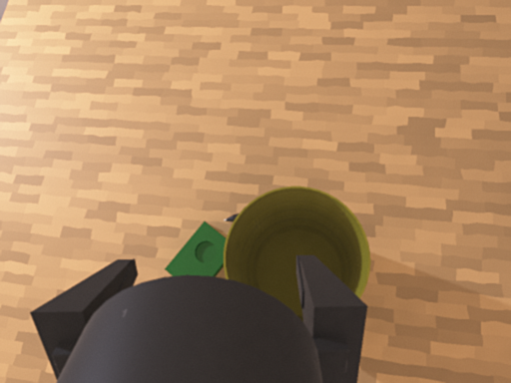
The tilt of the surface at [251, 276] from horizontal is 82°.
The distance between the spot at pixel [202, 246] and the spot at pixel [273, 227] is 7.7 cm.
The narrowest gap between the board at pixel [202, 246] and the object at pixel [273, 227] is 2.1 cm.
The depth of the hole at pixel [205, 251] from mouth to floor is 0.4 cm.
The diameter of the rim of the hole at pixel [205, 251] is 2.1 cm.
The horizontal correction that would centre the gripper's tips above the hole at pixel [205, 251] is 6.4 cm.
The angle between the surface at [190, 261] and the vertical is 89°.
